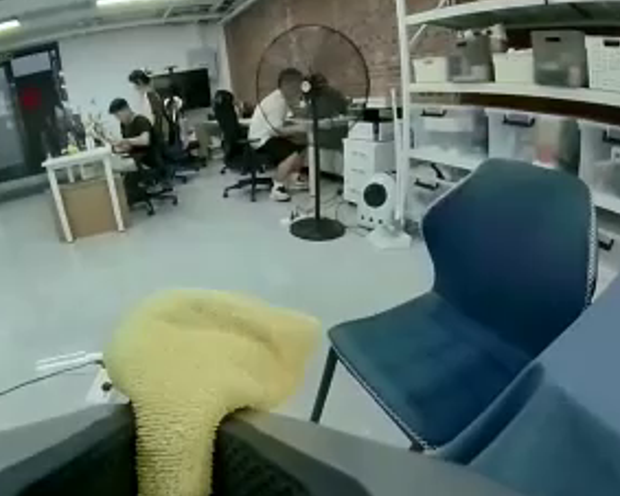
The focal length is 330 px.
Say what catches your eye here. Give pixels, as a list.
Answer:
- blue chair (476, 301)
- yellow cloth (185, 402)

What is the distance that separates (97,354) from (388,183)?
86.80 inches

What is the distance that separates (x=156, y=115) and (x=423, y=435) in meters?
3.42

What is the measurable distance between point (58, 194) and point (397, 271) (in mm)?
2679

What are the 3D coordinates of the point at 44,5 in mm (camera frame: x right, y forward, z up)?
(-2974, 2591, 3157)

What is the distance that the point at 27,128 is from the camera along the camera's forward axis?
359.0cm

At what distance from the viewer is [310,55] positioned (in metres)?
2.15

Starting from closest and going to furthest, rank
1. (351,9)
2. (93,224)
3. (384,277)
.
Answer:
(384,277) → (93,224) → (351,9)

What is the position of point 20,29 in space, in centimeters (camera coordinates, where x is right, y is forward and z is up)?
(-384.7, 293.9, 332.5)

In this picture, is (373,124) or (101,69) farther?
(101,69)

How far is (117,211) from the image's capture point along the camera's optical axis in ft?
8.41

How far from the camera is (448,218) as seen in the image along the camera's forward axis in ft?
3.15

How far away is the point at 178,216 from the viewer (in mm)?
3006

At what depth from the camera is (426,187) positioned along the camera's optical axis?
228.6cm

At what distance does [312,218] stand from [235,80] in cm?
405.4

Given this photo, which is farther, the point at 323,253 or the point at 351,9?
the point at 351,9

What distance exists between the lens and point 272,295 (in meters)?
1.85

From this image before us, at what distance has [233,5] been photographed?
15.492ft
